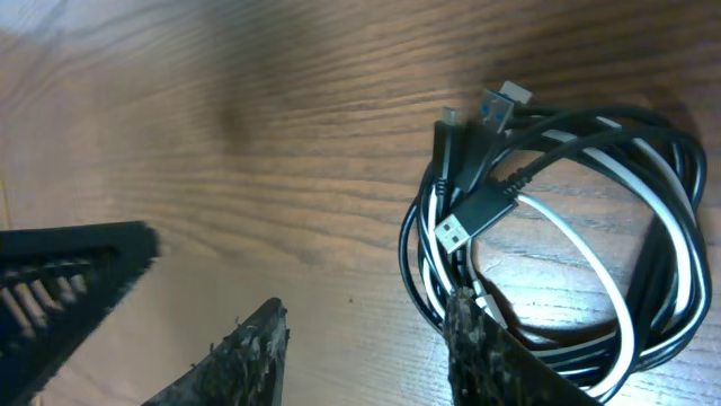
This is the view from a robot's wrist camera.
distance camera pixel [297, 222]
Give it in mm. Just the number.
242
200mm — is pixel [653, 186] closer than that to the camera? Reply YES or NO.
YES
Distance of pixel [661, 238] from the lens (mm)? Just the number.
135
Tell me the distance between pixel [653, 186] and pixel [28, 20]. Give it in mm. Just the number.
661
